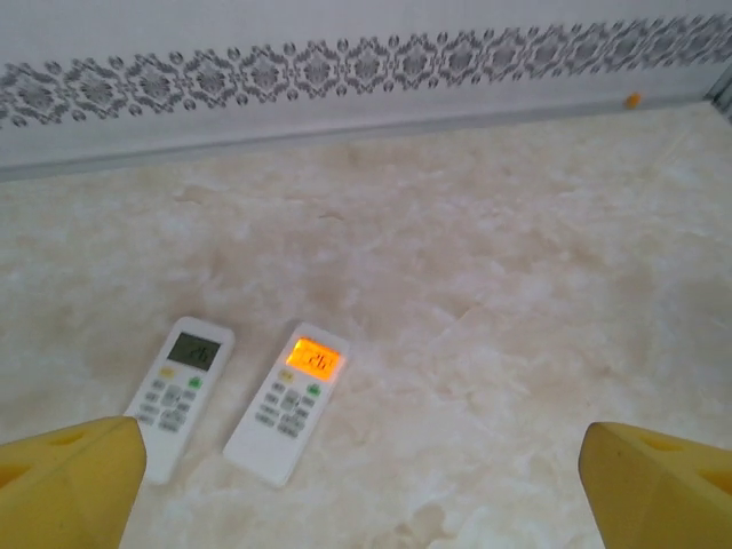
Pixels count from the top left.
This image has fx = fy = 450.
Relative to the gripper, the orange-lit remote at (x=286, y=407) is on the left.
The axial distance from the jaws to the grey-screened remote at (x=183, y=390) is 8.5in.
The forward distance from the fingertips along the approach axis to the orange-lit remote at (x=286, y=407) is 8.3in.
The lateral correction needed for the grey-screened remote at (x=183, y=390) is to the left.
